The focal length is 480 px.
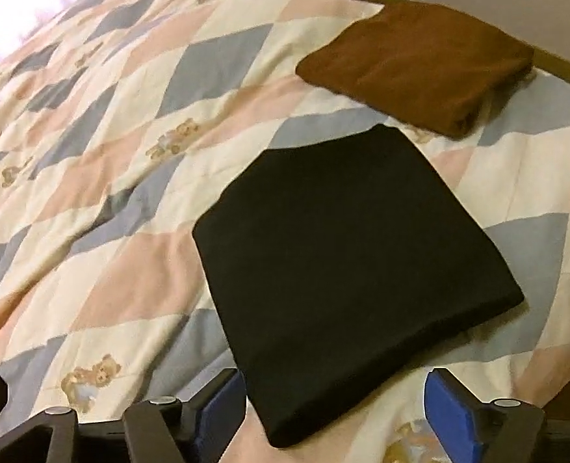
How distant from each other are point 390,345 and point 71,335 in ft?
1.111

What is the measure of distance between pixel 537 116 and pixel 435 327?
0.314 metres

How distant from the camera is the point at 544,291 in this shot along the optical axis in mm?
356

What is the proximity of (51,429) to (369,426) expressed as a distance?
29.6 centimetres

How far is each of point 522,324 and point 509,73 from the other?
325 millimetres

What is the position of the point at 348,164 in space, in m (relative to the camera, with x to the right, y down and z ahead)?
(0.059, -0.064, 0.457)

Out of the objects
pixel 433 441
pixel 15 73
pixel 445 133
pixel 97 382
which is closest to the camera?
pixel 433 441

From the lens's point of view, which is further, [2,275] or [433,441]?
[2,275]

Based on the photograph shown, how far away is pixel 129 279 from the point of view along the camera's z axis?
0.514 meters

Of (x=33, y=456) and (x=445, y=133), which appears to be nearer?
(x=33, y=456)

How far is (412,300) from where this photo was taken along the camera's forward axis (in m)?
0.363

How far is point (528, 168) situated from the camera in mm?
441

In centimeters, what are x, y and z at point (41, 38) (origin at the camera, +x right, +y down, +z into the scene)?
(-70.3, -55.9, 119.4)

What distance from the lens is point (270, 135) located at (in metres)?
0.592

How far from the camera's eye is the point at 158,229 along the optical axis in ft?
1.851

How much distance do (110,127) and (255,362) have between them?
50.6 cm

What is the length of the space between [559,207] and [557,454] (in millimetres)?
389

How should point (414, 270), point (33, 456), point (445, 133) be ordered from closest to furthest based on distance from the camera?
point (33, 456) → point (414, 270) → point (445, 133)

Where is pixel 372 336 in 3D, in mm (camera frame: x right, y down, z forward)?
(65, 78, 355)

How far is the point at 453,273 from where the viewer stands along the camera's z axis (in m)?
0.365

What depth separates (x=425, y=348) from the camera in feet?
1.130

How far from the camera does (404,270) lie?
0.380m

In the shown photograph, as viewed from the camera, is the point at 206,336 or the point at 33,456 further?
the point at 206,336
